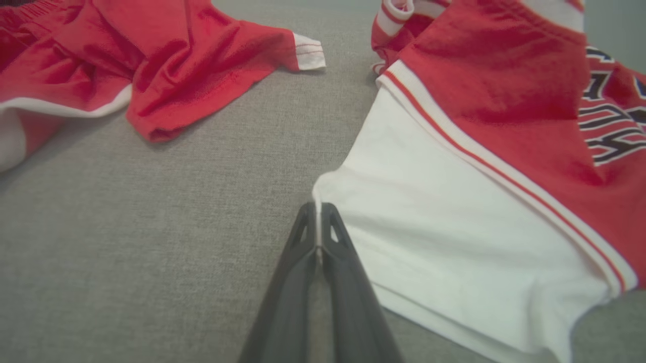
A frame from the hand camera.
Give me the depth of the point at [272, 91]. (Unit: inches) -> Roughly 6.6 inches.
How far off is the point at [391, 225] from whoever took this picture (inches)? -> Roughly 4.3 inches.
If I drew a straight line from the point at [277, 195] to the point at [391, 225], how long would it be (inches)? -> Roughly 2.2 inches.
